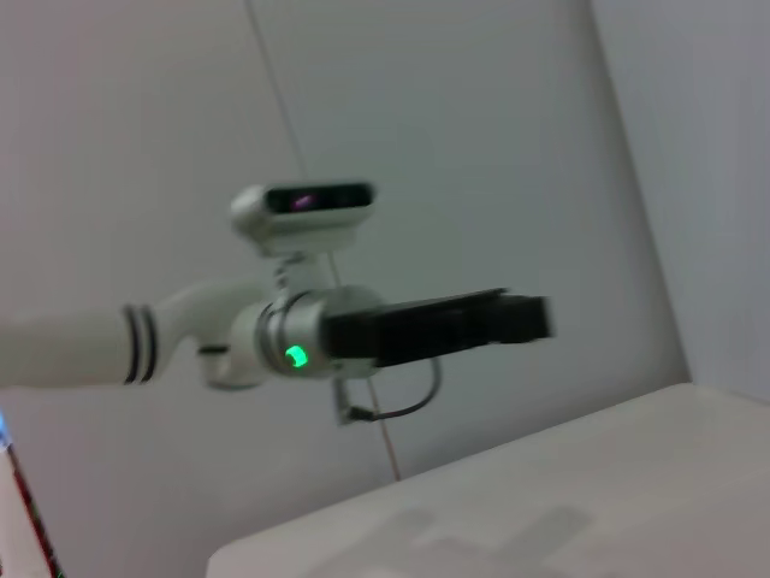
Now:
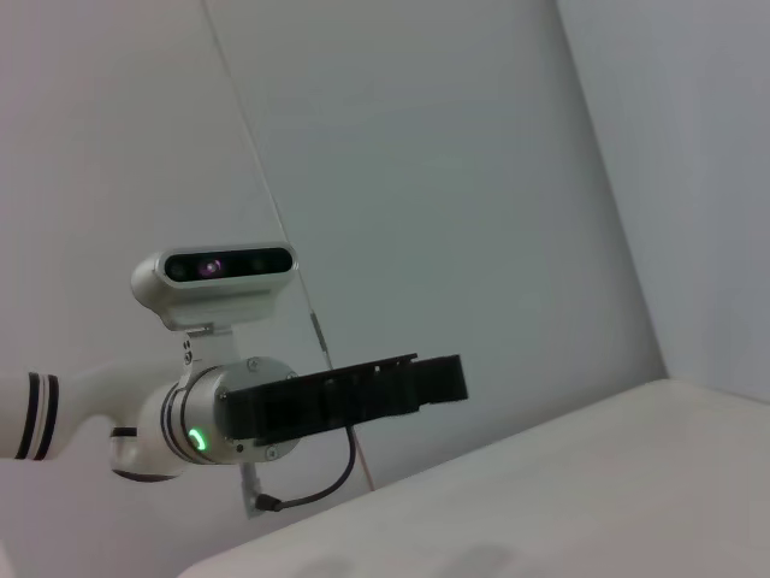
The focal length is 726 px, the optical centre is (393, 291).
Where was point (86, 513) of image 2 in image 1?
[125, 492]
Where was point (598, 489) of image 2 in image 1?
[623, 488]
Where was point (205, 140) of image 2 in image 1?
[249, 136]
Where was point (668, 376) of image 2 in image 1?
[691, 380]
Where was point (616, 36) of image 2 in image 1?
[655, 45]
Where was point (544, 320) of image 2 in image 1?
[571, 321]
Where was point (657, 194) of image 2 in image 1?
[689, 201]
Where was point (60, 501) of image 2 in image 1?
[101, 480]
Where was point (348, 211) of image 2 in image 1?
[384, 208]
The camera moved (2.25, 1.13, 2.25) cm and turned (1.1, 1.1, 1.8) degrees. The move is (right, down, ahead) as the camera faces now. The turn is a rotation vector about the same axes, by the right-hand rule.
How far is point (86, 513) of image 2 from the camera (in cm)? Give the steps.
Match in image 1: (125, 492)
Lens distortion: small
With the camera's turn undone = (125, 492) rotated by (-1.1, -1.1, -1.8) degrees = (114, 517)
Shift in x = 114 - 86 = 28 px
Pixels from centre = 114 - 393 = -279 px
Depth = (focal length · move right - pixels from centre · move ahead) / shift = (726 · 2.25 - (-279) · 2.25) / 28 = (1633.5 - (-627.75)) / 28 = 2261.25 / 28 = 80.8 cm
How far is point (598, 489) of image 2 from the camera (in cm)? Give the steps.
Match in image 1: (623, 488)
Lens distortion: small
With the camera's turn undone = (623, 488) rotated by (-1.1, -1.1, -1.8) degrees = (615, 495)
Shift in x = 615 - 598 = 17 px
Pixels from centre = 615 - 393 = 222 px
Depth = (focal length · move right - pixels from centre · move ahead) / shift = (726 · 2.25 - 222 · 2.25) / 17 = (1633.5 - 499.5) / 17 = 1134 / 17 = 66.7 cm
